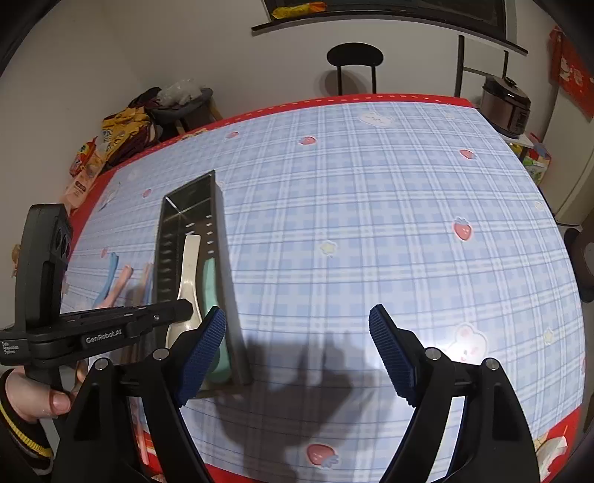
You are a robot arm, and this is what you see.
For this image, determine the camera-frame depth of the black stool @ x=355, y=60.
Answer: about 702 millimeters
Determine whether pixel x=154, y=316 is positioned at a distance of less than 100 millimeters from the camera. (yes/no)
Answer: no
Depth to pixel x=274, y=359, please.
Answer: about 197 millimeters
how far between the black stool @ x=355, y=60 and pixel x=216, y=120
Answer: about 798 millimeters
